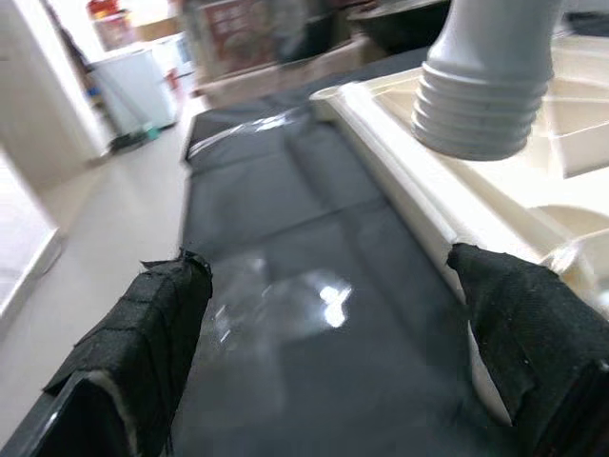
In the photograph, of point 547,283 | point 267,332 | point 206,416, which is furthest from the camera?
point 267,332

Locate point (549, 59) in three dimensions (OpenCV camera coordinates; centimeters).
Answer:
(9.5, -6.7, 14.9)

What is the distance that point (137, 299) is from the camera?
0.244ft

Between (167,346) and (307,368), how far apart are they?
151mm

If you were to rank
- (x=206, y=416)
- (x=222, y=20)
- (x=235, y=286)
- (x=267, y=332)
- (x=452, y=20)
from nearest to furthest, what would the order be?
(x=452, y=20)
(x=206, y=416)
(x=267, y=332)
(x=235, y=286)
(x=222, y=20)

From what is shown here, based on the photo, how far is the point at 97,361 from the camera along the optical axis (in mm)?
60

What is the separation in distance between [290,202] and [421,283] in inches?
6.87

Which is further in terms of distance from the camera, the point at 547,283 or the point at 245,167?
the point at 245,167

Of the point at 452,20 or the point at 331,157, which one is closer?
the point at 452,20

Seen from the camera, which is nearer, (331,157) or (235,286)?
(235,286)

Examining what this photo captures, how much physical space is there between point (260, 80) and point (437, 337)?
1.075 meters

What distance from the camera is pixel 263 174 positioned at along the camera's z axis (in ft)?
1.498

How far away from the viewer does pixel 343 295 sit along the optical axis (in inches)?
10.06

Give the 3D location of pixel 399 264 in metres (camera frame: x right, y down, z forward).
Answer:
(0.064, 0.024, 0.270)

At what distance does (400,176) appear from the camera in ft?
1.034

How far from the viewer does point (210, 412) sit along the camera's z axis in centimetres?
20.1

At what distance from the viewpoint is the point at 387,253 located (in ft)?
0.923

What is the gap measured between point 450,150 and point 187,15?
3.749 ft

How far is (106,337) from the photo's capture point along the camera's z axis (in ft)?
0.213

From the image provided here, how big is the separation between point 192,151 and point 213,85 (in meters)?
0.613

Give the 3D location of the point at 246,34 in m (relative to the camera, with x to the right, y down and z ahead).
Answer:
(-0.178, -0.568, 1.106)

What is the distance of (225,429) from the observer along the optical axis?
7.53 inches

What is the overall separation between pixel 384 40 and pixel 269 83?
371 millimetres
